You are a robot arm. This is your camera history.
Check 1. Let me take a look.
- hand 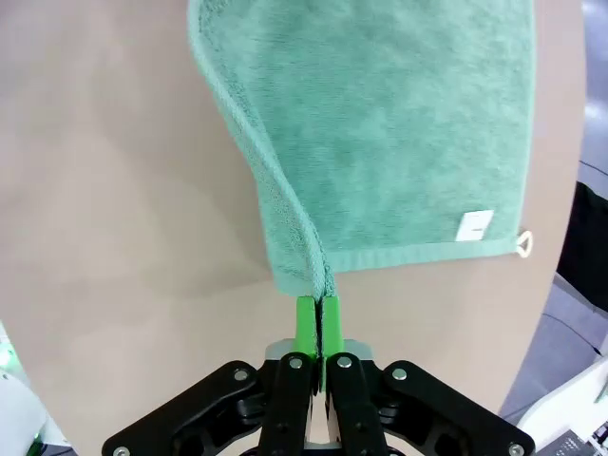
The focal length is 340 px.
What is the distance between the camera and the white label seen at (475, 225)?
11.2 inches
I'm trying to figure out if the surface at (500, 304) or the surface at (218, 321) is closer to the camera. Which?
the surface at (218, 321)
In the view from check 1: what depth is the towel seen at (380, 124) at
9.1 inches
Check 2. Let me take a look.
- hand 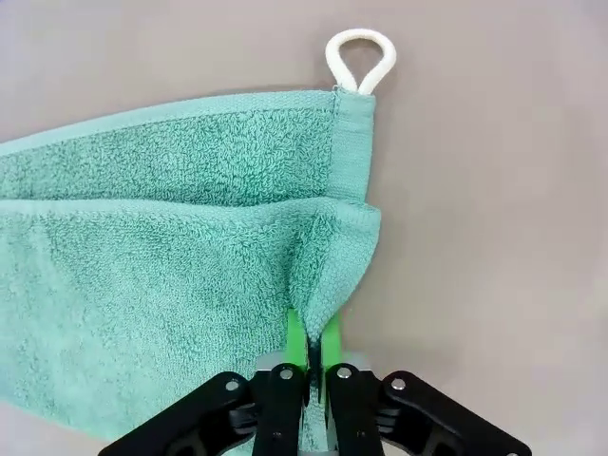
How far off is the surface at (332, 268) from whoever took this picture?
5.0 inches
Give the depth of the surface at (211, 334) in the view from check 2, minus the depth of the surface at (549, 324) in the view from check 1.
-66.4 inches
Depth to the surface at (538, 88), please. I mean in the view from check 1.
9.9 inches
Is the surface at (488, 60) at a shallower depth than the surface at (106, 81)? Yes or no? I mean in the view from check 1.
no
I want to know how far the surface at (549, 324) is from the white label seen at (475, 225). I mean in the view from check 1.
87.4 inches
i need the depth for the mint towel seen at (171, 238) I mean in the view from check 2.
5.2 inches
